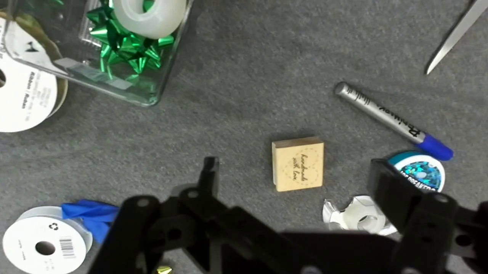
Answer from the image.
> So how far is the gray cloth at [270, 51] from the blue-capped marker at [421, 138]?
A) 19.4 centimeters
B) 28.9 centimeters
A)
> To grasp the brown block, what opening width is needed?
A) 11.0 centimeters
B) 5.3 centimeters
C) 47.2 centimeters
D) 22.8 centimeters
B)
> what is distance of the brown block to the camera
A) 28.8 centimeters
B) 14.0 centimeters
A)
